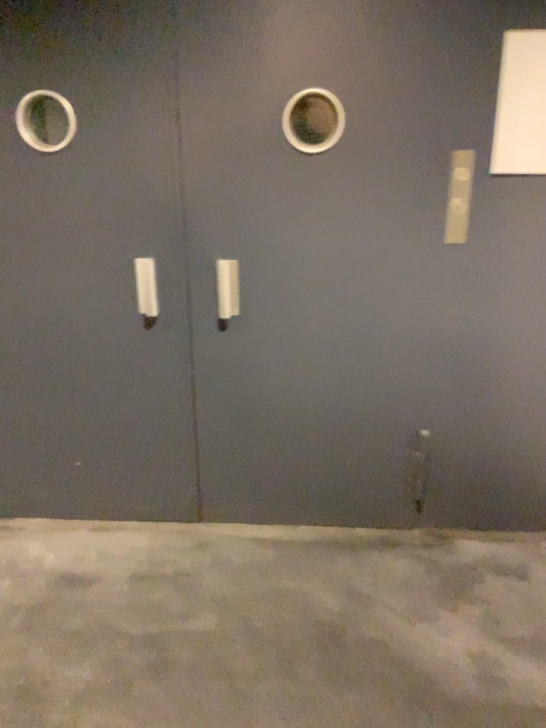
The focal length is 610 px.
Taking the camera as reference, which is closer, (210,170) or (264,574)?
(210,170)

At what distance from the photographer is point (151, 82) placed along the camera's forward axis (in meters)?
1.98

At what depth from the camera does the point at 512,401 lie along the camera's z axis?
231 centimetres

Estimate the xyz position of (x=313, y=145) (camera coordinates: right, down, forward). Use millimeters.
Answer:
(136, -700, 2025)

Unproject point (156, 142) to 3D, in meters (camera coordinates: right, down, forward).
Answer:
(-0.39, -0.71, 2.04)

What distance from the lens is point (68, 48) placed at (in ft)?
6.42

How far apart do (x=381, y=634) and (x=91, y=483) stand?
1.28 metres

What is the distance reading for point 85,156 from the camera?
2.07 m

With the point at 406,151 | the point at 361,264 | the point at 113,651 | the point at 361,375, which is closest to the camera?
the point at 113,651

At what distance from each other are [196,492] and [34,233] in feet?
3.87

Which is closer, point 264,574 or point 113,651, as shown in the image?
point 113,651

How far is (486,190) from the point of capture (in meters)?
2.05

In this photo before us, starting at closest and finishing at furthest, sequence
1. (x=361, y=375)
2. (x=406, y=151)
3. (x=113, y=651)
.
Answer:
1. (x=113, y=651)
2. (x=406, y=151)
3. (x=361, y=375)

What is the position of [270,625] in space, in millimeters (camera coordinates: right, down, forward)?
(-5, 878, 1989)

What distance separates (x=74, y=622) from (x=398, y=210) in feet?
5.74

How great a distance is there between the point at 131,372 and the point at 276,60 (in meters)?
1.21

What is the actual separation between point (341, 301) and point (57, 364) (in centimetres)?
111

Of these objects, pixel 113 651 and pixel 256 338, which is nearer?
pixel 113 651

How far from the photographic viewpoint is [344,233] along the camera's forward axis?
2.12 meters

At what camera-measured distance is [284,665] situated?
184cm

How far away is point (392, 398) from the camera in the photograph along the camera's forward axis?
233cm

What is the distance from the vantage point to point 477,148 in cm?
201

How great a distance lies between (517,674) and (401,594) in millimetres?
435
